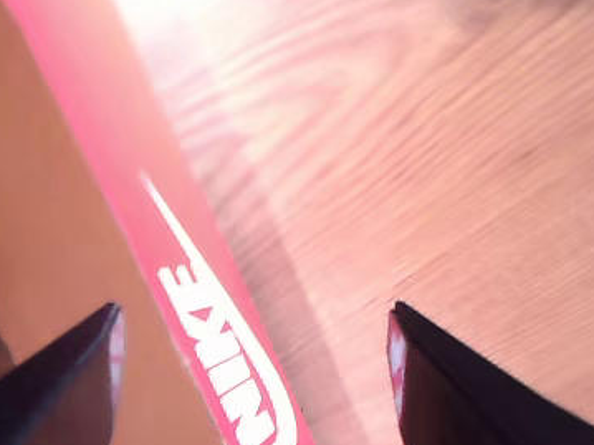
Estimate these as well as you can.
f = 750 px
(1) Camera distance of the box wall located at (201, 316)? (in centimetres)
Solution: 24.0 centimetres
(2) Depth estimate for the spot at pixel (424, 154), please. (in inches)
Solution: 11.1 inches
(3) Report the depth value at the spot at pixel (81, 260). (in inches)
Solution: 11.6 inches
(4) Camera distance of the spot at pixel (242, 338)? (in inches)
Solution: 10.6 inches
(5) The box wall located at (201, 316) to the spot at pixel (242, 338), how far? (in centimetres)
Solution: 3.3 centimetres
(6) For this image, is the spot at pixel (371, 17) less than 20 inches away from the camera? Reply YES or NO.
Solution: YES
